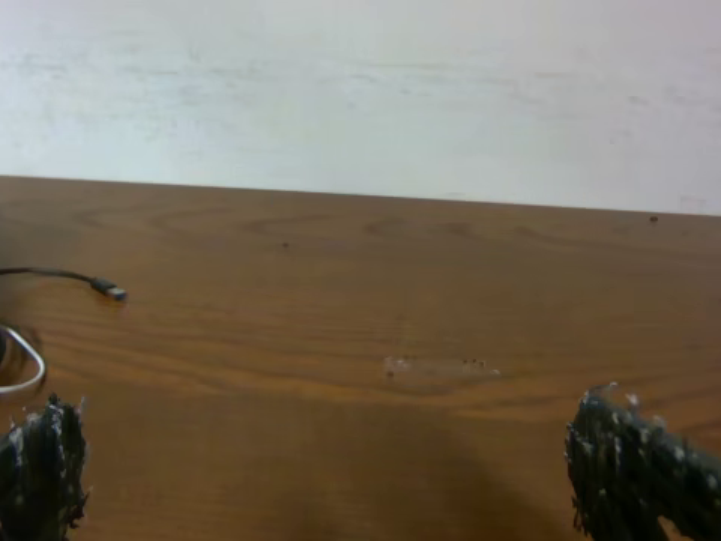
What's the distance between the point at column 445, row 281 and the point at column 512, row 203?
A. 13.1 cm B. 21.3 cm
B
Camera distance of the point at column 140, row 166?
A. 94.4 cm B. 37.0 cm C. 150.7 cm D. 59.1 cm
D
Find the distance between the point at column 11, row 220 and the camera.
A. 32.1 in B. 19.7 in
B
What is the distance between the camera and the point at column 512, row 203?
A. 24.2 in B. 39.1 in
A
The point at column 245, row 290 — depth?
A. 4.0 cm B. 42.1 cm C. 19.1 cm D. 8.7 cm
B
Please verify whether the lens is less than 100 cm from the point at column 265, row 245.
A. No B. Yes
B
